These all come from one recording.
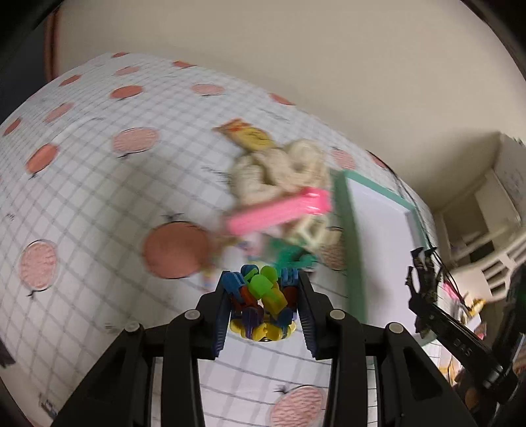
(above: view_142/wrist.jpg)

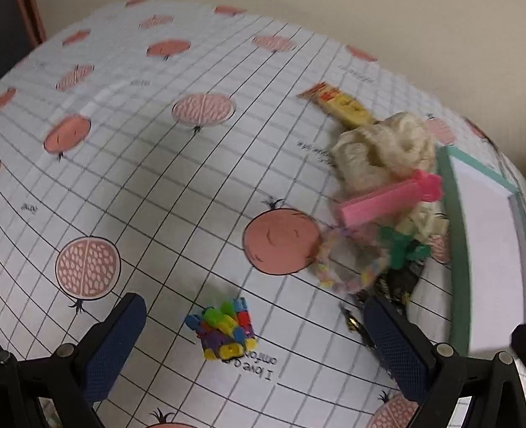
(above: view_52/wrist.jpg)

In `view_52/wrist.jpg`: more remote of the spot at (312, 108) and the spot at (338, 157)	the spot at (312, 108)
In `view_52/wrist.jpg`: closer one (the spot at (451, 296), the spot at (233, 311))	the spot at (233, 311)
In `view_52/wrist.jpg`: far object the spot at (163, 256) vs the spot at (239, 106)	the spot at (239, 106)
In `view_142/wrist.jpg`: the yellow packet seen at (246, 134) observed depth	26.5cm
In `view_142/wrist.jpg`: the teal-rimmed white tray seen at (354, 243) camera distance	24.0cm
